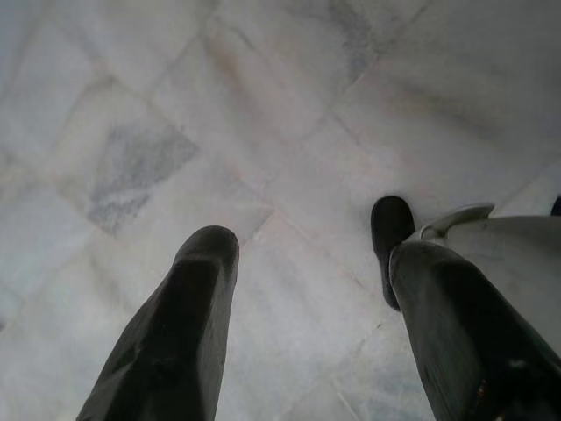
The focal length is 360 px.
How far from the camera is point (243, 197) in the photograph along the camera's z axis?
0.668 m

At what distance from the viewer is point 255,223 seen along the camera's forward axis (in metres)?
0.666

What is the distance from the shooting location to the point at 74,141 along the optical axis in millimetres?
722

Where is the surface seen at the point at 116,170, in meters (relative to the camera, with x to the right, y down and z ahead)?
(-0.333, -0.079, 0.709)

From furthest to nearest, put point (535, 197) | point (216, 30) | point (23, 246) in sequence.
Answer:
point (23, 246) → point (216, 30) → point (535, 197)

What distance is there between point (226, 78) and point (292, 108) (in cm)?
13.7

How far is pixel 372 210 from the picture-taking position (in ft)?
2.068

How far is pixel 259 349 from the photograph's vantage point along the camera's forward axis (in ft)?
2.229

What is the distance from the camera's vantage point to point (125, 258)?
2.349 feet

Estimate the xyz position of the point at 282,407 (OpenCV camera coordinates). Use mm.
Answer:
(-2, 375, 678)

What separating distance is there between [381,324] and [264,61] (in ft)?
1.708

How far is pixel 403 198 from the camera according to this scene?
2.037ft

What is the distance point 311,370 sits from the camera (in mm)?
664

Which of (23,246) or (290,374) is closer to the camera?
(290,374)

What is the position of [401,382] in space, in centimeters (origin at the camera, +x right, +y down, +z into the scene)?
(21.0, 30.9, 63.8)

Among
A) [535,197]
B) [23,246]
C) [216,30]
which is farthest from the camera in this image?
[23,246]

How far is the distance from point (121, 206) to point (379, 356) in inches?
22.45

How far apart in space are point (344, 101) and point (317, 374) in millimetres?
500

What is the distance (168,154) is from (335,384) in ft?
1.752

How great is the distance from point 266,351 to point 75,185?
507mm

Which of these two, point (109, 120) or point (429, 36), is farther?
point (109, 120)

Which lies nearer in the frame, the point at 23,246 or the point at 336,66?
the point at 336,66

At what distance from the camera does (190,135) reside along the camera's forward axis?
2.227 feet
